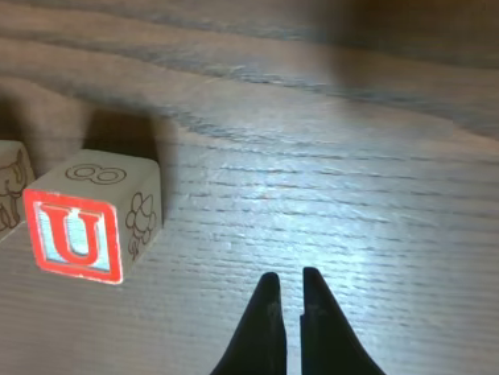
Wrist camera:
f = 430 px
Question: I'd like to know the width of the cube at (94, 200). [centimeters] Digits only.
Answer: 4.2

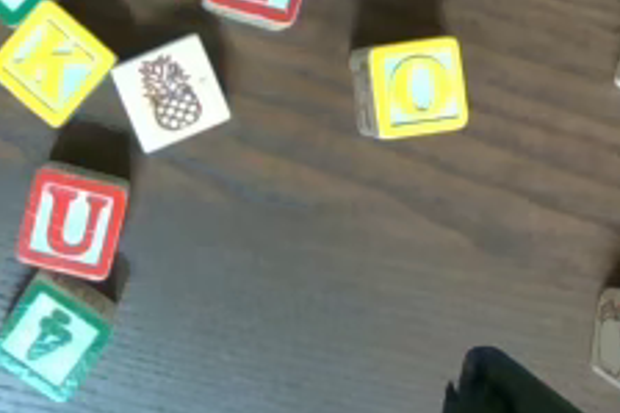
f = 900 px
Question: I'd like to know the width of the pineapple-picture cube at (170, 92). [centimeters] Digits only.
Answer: 2.9

